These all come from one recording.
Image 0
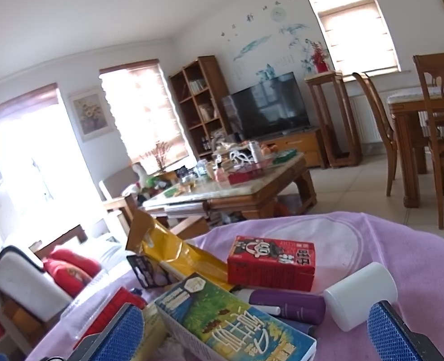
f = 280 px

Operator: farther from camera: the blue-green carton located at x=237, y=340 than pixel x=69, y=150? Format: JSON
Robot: {"answer": false}
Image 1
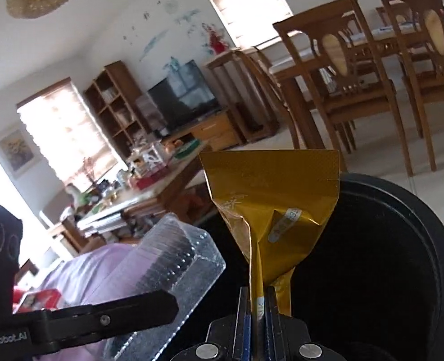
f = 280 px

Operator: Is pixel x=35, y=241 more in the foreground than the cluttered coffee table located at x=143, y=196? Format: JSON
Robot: {"answer": false}
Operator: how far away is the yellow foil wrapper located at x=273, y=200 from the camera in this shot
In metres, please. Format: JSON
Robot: {"answer_m": 0.15}
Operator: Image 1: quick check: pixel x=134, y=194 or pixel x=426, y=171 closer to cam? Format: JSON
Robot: {"answer": "pixel x=426, y=171"}
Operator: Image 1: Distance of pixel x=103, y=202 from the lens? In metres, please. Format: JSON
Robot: {"answer_m": 2.60}
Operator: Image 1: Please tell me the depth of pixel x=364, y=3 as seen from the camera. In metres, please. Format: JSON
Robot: {"answer_m": 2.35}
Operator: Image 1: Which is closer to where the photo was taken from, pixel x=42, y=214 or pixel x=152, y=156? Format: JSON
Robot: {"answer": "pixel x=152, y=156"}
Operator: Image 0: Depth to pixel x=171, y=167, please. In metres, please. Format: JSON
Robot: {"answer_m": 4.13}
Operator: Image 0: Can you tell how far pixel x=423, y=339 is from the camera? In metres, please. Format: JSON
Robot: {"answer_m": 0.06}
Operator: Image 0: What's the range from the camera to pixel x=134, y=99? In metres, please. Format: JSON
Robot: {"answer_m": 4.03}
